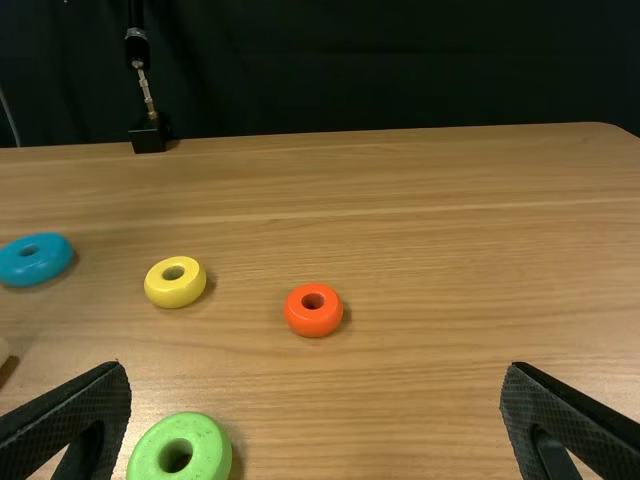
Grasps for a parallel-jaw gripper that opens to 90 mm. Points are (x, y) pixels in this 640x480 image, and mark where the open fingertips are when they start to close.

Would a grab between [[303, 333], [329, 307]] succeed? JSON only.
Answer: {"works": false, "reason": "too_narrow"}

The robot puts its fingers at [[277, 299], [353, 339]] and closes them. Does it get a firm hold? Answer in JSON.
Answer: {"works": true}

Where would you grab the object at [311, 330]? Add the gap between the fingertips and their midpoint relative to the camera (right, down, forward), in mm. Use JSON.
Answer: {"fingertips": [[271, 320], [357, 315]], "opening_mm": 65, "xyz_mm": [1, 57, 294]}

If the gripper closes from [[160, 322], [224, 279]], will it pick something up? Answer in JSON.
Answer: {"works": false, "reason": "slips"}

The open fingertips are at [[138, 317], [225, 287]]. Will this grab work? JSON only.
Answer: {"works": false, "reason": "slips"}

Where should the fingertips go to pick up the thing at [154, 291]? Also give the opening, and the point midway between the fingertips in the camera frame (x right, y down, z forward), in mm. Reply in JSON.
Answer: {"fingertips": [[135, 303], [218, 274]], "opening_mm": 70, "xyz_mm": [-113, 39, 325]}

